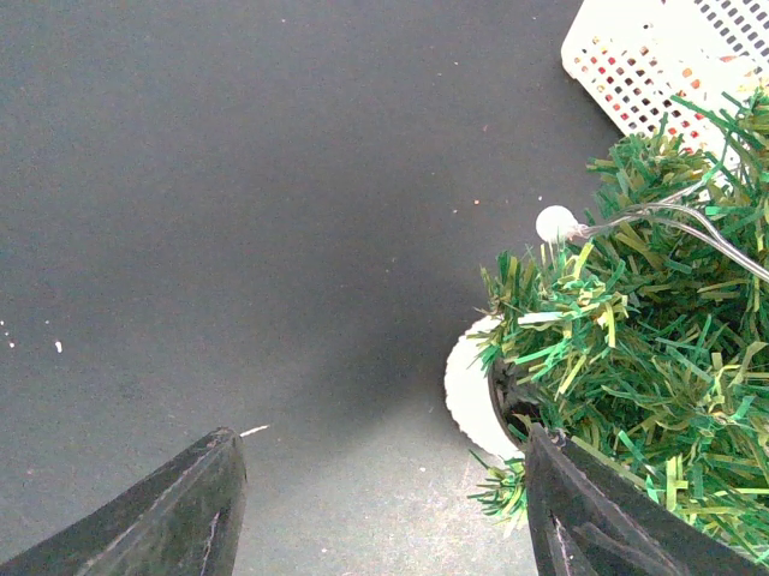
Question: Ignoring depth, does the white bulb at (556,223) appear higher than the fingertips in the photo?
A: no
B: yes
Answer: B: yes

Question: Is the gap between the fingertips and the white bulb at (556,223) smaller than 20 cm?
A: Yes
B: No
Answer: A: Yes

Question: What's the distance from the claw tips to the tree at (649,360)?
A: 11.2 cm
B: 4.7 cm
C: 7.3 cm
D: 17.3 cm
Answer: C: 7.3 cm

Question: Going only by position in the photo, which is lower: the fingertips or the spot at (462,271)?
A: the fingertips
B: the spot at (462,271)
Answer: A: the fingertips

